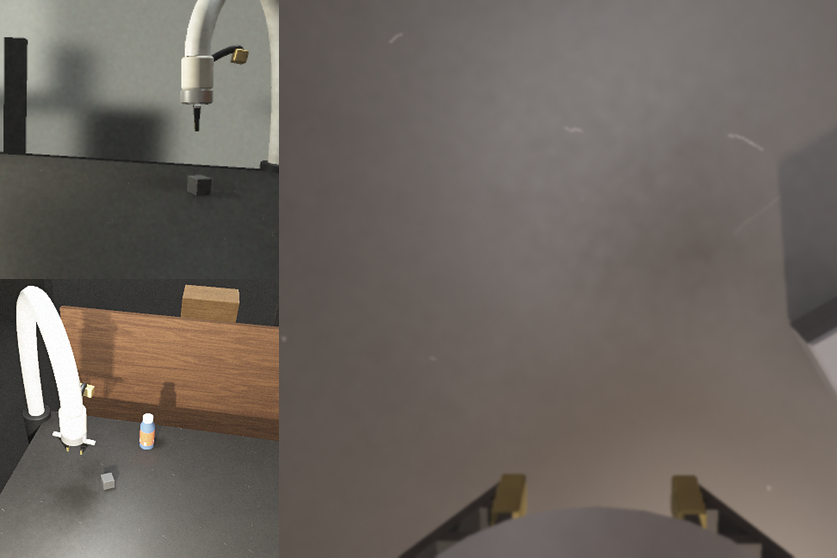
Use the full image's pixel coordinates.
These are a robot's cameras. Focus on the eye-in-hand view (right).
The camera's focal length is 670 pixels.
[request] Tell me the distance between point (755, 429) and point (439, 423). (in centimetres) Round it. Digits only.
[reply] 12
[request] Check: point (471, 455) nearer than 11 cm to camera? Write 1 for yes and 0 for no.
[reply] 0
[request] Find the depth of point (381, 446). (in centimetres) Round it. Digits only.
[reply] 27
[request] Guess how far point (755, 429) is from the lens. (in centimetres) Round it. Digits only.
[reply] 25
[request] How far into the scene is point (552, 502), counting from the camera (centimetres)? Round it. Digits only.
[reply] 27
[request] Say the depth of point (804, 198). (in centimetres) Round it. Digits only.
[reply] 24
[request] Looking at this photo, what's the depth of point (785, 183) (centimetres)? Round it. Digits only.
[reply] 24
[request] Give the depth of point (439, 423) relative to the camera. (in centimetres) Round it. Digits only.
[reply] 27
